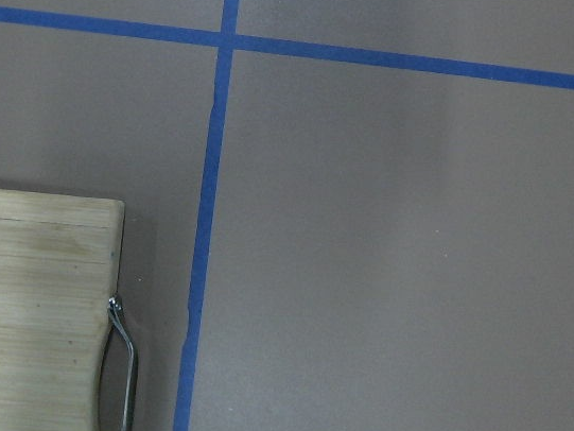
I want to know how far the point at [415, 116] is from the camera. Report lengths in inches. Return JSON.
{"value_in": 13.4}
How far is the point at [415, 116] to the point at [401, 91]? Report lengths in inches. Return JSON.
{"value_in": 0.8}
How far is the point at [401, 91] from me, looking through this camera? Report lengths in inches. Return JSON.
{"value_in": 13.4}
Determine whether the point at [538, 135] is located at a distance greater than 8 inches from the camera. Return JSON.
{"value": true}
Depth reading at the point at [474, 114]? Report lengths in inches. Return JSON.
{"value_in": 13.5}
